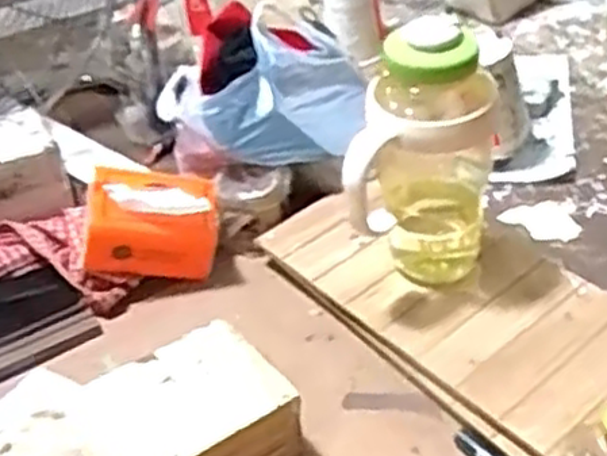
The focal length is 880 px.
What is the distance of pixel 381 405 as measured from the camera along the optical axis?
0.753 meters

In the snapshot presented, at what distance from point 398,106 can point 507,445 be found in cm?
28.3

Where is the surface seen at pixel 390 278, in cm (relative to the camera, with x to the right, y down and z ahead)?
(8.1, 4.6, 81.7)

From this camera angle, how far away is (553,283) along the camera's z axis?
78.4 centimetres

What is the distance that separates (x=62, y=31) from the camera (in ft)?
3.839

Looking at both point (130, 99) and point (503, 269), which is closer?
point (503, 269)

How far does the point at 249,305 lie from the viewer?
85.6 cm

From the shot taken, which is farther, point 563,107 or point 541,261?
point 563,107

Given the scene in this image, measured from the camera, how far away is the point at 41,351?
821 mm

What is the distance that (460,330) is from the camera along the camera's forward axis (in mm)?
759

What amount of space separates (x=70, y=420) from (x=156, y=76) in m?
0.493

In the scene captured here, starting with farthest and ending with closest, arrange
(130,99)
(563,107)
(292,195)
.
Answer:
1. (130,99)
2. (563,107)
3. (292,195)

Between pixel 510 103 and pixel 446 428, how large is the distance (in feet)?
1.175

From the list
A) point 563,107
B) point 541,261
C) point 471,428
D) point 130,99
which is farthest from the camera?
point 130,99

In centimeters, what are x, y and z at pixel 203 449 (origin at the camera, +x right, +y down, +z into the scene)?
(-7.0, 15.5, 62.7)

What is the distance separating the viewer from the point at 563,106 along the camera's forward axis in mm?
1047

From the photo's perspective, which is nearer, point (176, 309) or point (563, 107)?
point (176, 309)

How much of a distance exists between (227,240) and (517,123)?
333 millimetres

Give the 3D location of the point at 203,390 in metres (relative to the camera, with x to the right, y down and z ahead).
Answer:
(-0.074, 0.121, 0.668)

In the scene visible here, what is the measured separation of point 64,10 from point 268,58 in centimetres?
41.4

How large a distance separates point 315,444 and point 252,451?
8.2 cm

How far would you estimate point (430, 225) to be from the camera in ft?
2.576

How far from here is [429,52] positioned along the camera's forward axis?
67.6 cm
